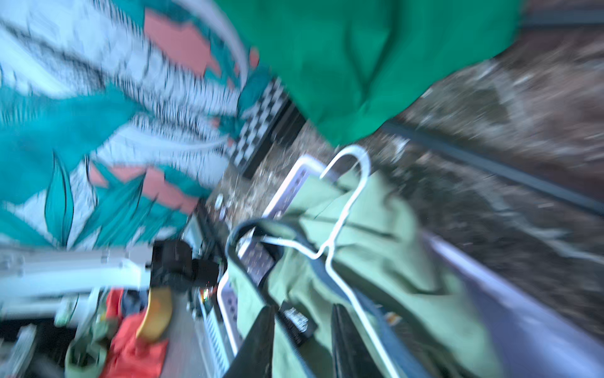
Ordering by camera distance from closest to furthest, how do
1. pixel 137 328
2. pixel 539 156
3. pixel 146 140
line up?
pixel 539 156 < pixel 137 328 < pixel 146 140

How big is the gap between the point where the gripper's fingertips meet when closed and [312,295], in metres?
0.120

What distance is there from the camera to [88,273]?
336 millimetres

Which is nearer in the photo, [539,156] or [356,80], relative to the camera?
[539,156]

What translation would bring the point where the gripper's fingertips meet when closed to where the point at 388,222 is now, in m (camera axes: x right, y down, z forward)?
(0.074, -0.028, 0.083)

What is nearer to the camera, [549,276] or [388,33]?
[549,276]

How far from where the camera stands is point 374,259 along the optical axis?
18.4 centimetres

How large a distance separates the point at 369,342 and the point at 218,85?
66.3 cm

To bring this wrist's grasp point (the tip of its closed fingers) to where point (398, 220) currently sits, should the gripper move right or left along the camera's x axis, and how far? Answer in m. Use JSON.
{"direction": "right", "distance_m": 0.082}

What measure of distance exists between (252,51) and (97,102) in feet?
1.321

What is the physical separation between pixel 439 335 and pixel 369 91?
0.891 ft

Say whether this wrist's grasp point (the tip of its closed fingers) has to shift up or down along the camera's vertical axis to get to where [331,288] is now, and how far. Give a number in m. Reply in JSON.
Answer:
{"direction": "down", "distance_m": 0.033}

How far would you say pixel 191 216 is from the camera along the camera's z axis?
0.719 meters

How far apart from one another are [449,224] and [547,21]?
234 mm

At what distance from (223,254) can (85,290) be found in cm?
23.5

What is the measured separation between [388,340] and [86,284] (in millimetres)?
443

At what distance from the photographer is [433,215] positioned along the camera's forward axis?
0.256 meters

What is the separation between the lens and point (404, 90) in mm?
299

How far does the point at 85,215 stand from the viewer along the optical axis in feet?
1.873

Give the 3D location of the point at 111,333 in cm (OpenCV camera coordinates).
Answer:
(-44.2, 30.4, 49.7)

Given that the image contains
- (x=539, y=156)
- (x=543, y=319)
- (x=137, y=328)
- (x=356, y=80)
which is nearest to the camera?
(x=543, y=319)

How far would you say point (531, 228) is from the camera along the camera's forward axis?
19.9cm

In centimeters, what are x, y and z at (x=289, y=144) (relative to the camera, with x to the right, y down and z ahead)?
(-2.2, -10.7, 48.7)

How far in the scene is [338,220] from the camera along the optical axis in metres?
0.215

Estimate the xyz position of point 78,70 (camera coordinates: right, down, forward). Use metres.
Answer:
(-0.475, -0.248, 0.454)

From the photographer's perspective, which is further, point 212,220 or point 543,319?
point 212,220

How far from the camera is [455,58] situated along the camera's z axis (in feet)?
0.874
